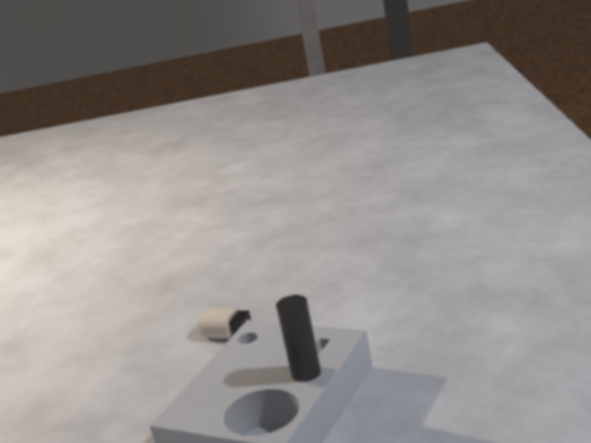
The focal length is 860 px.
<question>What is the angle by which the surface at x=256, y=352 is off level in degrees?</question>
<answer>0°.</answer>
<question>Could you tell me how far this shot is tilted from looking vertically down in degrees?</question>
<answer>67°.</answer>
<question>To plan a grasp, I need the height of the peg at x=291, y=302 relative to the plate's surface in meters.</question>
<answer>0.050 metres.</answer>
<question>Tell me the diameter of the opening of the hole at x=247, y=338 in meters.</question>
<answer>0.014 metres.</answer>
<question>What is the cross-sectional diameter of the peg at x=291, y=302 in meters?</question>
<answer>0.019 metres.</answer>
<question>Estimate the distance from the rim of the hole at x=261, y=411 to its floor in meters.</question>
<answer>0.026 metres.</answer>
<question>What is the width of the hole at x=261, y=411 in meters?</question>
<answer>0.045 metres.</answer>
